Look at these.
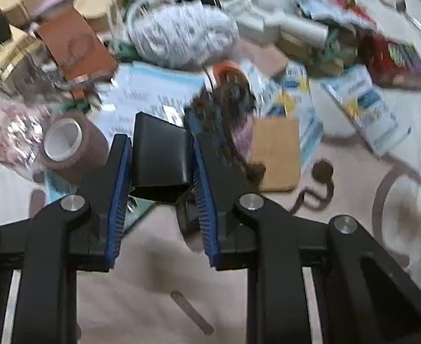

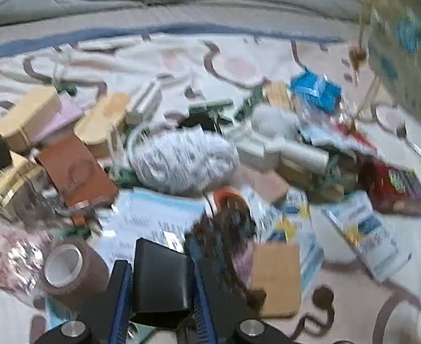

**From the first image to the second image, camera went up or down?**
up

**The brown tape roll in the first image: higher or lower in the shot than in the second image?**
higher

